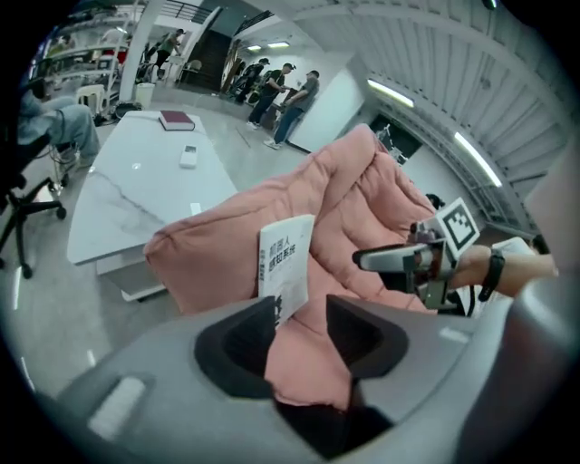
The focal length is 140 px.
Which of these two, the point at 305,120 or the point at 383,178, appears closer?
the point at 383,178

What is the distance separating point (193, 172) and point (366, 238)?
2.147 feet

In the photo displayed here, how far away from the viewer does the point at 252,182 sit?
1426 mm

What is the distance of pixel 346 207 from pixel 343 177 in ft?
0.371

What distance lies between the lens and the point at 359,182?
18.17 inches

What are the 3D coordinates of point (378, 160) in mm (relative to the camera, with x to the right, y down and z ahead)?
(310, -261, 432)

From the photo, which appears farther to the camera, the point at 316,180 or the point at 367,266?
the point at 316,180

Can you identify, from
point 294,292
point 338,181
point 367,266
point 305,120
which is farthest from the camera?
point 305,120

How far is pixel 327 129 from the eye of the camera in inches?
116.53

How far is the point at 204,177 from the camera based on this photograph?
39.5 centimetres

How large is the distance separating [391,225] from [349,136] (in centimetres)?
35.9

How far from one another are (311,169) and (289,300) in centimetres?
32.3

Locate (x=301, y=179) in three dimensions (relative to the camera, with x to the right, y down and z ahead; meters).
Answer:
(0.014, -0.116, 0.301)

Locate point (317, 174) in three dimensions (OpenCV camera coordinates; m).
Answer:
(0.057, -0.143, 0.331)

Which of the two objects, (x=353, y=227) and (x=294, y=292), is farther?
(x=353, y=227)

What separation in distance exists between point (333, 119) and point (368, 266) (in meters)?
3.911

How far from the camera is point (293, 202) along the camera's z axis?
0.274 m

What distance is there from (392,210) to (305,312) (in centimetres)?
46.0

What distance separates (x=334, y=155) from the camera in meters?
0.357

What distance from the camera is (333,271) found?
460 mm

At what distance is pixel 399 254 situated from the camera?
161 mm

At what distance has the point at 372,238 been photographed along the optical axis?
1.541ft

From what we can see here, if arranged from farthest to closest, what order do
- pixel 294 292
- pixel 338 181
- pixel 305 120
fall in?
pixel 305 120, pixel 338 181, pixel 294 292
